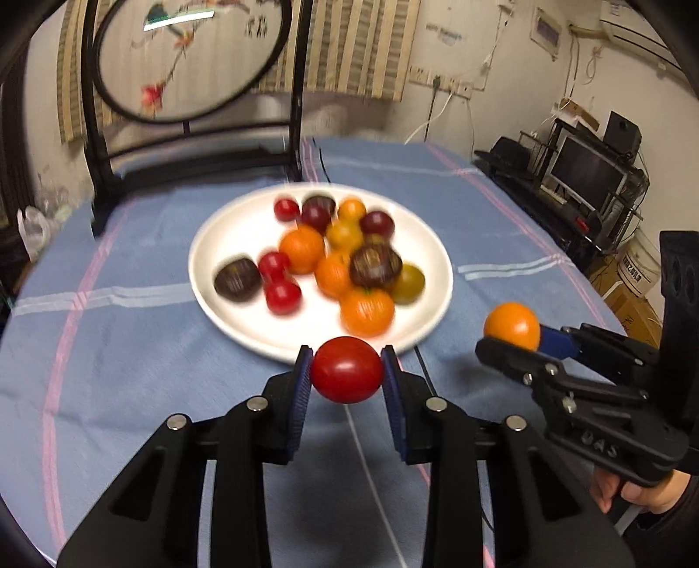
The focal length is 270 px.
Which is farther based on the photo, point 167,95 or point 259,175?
point 167,95

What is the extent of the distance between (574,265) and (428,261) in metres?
0.33

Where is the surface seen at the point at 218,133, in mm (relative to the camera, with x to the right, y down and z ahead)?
(-190, -231, 321)

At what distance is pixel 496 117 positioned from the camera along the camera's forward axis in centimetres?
103.3

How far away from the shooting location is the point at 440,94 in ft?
3.06

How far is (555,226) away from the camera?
811mm

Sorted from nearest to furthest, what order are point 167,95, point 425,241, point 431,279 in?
point 431,279, point 425,241, point 167,95

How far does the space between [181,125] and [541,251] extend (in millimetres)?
604

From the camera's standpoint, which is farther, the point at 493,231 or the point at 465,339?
the point at 493,231

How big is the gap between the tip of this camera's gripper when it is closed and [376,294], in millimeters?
86

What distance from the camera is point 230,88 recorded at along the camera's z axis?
2.088 feet

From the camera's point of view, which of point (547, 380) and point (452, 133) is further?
point (452, 133)

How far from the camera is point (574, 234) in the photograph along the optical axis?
72.2 centimetres

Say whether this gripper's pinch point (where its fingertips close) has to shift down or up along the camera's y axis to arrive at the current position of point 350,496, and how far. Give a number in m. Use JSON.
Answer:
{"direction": "down", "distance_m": 0.101}

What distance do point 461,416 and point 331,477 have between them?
124 mm

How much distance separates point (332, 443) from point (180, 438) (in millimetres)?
130

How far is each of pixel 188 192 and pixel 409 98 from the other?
102.6 centimetres

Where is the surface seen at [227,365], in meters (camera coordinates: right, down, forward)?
(-0.093, 0.061, 0.192)

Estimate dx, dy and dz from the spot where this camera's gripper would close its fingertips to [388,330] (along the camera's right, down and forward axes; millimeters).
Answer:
(36, 0, 90)

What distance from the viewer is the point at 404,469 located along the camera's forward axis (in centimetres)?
15.3

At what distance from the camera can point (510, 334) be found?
0.428 feet

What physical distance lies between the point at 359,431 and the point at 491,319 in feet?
0.38

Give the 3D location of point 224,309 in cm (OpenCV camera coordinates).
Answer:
(-10.1, 1.8, 20.7)

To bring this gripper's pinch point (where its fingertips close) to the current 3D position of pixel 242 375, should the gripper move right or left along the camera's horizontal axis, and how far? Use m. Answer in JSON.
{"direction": "left", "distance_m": 0.079}

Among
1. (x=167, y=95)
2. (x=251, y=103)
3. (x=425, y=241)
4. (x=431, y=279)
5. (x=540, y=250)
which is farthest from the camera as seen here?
(x=251, y=103)

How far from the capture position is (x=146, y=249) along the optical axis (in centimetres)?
26.6

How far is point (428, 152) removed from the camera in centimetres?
62.2
